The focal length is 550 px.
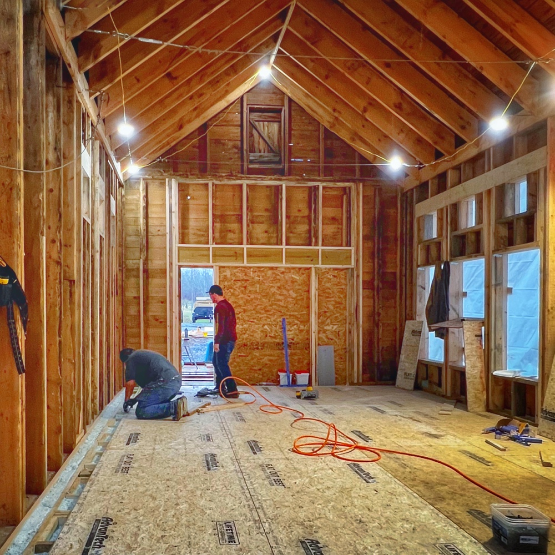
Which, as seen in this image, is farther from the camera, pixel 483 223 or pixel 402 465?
pixel 483 223

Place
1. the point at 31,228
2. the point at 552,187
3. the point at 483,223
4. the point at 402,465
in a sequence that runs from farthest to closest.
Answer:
the point at 483,223
the point at 552,187
the point at 402,465
the point at 31,228

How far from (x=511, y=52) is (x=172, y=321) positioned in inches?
257

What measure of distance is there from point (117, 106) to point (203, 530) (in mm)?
5074

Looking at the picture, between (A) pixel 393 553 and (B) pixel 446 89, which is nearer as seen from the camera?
(A) pixel 393 553

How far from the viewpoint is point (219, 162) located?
33.0ft

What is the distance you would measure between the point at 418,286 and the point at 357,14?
15.2ft

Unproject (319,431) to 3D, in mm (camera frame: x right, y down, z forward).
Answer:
(452, 1641, 5906)

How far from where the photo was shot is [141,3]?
17.7 feet

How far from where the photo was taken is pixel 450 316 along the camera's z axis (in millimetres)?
8391

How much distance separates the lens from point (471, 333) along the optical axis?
24.2 ft

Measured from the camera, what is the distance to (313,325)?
399 inches

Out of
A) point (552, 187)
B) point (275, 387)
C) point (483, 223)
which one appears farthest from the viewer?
point (275, 387)

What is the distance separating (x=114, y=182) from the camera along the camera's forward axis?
8508 millimetres

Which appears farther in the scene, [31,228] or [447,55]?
[447,55]

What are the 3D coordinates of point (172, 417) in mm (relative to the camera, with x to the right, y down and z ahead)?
(-1221, 1629, 6469)

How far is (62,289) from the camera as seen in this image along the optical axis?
5098 mm

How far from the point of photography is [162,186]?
32.5ft

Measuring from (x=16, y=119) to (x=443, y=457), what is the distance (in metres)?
4.28

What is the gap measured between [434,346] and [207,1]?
6.40m

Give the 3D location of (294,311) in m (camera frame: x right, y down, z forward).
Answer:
(0.32, 0.63, 10.16)

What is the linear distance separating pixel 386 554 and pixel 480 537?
0.63 m

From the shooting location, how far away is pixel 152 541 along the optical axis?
3035mm
